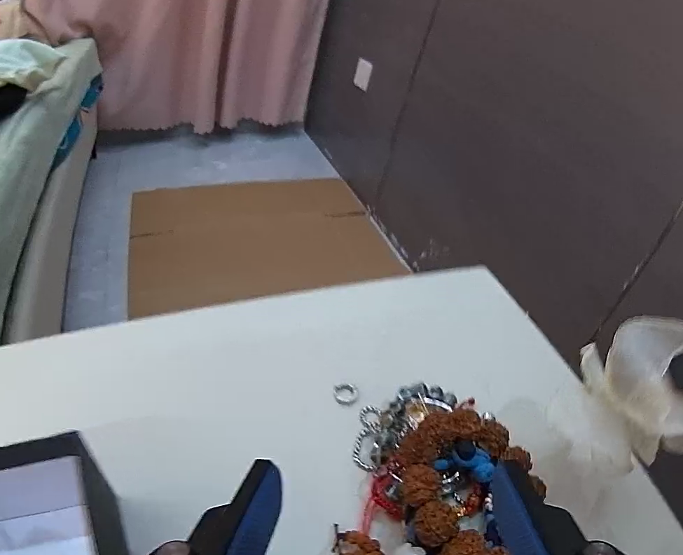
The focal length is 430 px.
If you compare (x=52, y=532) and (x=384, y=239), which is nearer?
(x=52, y=532)

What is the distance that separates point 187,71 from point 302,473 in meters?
1.523

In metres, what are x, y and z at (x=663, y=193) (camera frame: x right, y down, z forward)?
(0.447, -0.144, 0.483)

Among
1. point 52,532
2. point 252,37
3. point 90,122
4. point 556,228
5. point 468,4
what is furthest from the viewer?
point 252,37

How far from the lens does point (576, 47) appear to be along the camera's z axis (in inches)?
23.01

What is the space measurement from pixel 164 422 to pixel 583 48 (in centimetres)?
77.3

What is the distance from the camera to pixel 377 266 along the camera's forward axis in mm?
1098

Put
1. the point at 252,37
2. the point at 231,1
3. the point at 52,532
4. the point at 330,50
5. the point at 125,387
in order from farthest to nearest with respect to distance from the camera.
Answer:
1. the point at 330,50
2. the point at 252,37
3. the point at 231,1
4. the point at 125,387
5. the point at 52,532

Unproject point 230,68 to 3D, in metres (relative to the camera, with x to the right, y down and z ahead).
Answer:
(-0.402, -0.754, 1.378)

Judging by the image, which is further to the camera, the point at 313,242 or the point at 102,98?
the point at 102,98

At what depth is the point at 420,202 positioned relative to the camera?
41.42 inches

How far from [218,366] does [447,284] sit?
0.185 metres

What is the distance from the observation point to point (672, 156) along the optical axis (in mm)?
462

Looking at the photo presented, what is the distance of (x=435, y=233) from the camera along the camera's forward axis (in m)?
1.007

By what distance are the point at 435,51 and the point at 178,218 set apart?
786 millimetres

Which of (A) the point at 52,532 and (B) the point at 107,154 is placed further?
(B) the point at 107,154

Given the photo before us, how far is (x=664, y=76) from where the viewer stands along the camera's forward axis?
449 millimetres

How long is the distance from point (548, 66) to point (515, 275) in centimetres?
40.8

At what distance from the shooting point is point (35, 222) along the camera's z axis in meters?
0.592

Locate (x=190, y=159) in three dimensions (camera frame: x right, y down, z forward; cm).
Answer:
(-52.9, -42.9, 142.4)

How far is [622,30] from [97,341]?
77.2 cm

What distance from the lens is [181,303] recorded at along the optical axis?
0.891m

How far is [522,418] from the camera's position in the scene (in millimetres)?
239
